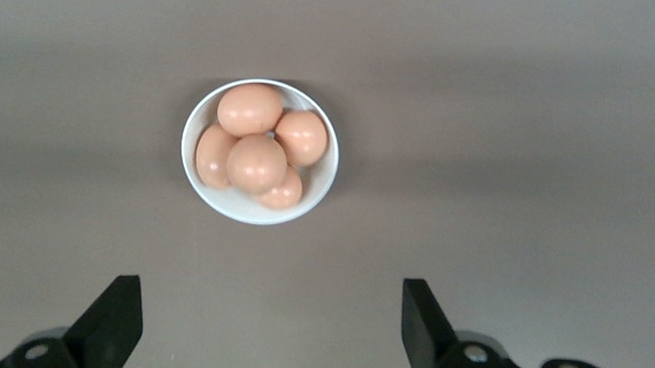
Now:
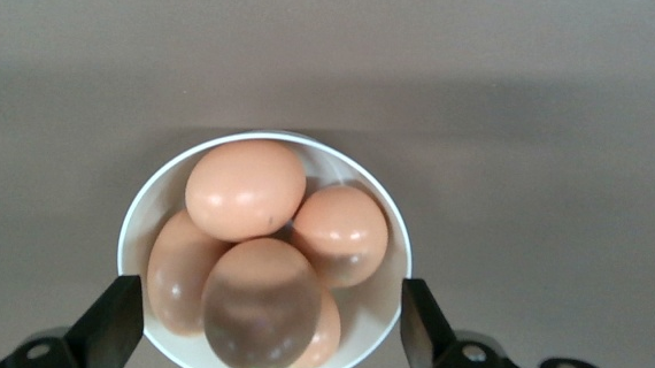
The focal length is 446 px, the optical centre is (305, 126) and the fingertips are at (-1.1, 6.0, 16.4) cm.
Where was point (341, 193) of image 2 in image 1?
[301, 113]
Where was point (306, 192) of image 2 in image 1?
[282, 113]
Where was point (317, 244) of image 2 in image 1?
[287, 139]
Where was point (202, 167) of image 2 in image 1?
[226, 97]
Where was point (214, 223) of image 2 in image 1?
[232, 126]
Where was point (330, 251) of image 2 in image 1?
[293, 143]
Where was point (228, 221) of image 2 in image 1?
[239, 125]
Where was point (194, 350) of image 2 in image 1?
[222, 200]
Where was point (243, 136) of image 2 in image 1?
[248, 81]
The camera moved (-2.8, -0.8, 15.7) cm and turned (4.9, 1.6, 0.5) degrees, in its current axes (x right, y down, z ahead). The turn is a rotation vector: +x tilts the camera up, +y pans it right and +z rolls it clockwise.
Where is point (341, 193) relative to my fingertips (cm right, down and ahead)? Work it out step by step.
In image 1: (301, 113)
Lens distortion: small
With the camera's turn undone = (301, 113) rotated by (-4.9, -1.6, -0.5) degrees = (289, 151)
Disparity in x = 289 - 341 = -52 px
Pixels from centre = 289 - 305 = -16 px
Depth = (focal length * move right - pixels from centre * move ahead) / disparity = (446 * (-2.8) - (-16) * 15.7) / (-52) = (-1248.8 - (-251.2)) / (-52) = -997.6 / (-52) = 19.2 cm
Right of the camera = (x - centre x) * depth / focal length = (341 - 305) * 19.2 / 446 = 1.5 cm
Down from the camera = (y - centre y) * depth / focal length = (193 - 126) * 19.2 / 446 = 2.9 cm
Offset = (right, down, depth) - fingertips = (1.5, 2.9, 19.2) - (-1.1, 6.0, 16.4) = (2.6, -3.1, 2.8) cm
If I closed now, would that point be between the fingertips? no
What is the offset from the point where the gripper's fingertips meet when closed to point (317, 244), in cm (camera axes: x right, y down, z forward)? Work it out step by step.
In image 1: (287, 139)
Lens distortion: small
With the camera's turn undone = (287, 139) rotated by (-4.9, -1.6, -0.5) degrees = (275, 178)
Disparity in y = 178 - 244 = -66 px
Pixels from centre = 178 - 126 = 52 px
Depth = (focal length * move down - pixels from centre * move ahead) / disparity = (446 * (-0.8) - 52 * 15.7) / (-66) = (-356.8 - 816.4) / (-66) = -1173.2 / (-66) = 17.8 cm
Right of the camera = (x - centre x) * depth / focal length = (317 - 305) * 17.8 / 446 = 0.5 cm
Down from the camera = (y - centre y) * depth / focal length = (244 - 126) * 17.8 / 446 = 4.7 cm
Offset = (right, down, depth) - fingertips = (0.5, 4.7, 17.8) - (-1.1, 6.0, 16.4) = (1.6, -1.3, 1.4) cm
If I closed now, would that point be between the fingertips? maybe
